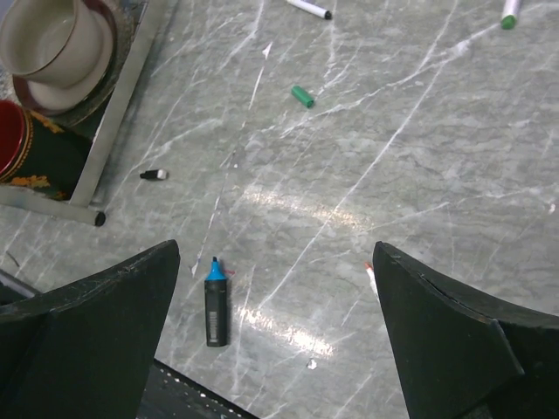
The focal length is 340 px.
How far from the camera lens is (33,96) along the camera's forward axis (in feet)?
1.764

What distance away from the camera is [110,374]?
0.094 meters

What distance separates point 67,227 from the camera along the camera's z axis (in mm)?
526

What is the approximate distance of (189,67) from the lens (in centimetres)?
50.0

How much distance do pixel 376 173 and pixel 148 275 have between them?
289mm

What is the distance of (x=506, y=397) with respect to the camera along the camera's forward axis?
2.49 inches

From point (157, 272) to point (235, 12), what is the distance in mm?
475

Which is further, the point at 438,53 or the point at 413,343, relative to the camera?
the point at 438,53

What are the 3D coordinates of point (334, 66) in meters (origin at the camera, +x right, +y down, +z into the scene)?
(0.057, -0.169, 0.410)

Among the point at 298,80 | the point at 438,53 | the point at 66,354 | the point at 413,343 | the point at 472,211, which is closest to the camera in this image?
the point at 66,354

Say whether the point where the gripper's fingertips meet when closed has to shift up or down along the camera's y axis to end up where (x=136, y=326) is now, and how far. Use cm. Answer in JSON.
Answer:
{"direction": "down", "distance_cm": 2.0}

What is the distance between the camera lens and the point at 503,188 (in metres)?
0.315

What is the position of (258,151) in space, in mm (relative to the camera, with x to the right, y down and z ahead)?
(-34, -70, 424)

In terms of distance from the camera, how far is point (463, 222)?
0.321 metres

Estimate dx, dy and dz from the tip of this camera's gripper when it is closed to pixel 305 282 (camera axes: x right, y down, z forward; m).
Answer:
(0.026, 0.061, 0.217)

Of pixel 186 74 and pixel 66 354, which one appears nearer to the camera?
pixel 66 354

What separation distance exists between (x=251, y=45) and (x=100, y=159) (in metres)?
0.269

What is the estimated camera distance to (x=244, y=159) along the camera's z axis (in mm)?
428

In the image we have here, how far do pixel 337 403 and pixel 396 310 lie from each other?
0.853 ft

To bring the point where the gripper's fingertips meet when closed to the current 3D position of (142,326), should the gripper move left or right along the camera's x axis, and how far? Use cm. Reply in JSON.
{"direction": "left", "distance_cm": 4.3}

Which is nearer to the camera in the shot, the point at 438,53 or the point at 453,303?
the point at 453,303

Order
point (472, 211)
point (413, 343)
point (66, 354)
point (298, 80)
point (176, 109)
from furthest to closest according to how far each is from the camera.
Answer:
point (176, 109), point (298, 80), point (472, 211), point (413, 343), point (66, 354)

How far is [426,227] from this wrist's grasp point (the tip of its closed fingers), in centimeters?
23.2

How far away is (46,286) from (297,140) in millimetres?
440

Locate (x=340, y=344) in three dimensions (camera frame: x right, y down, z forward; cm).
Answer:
(5.4, 13.5, 33.9)

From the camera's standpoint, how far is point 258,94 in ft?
1.451

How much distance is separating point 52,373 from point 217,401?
35.2 centimetres
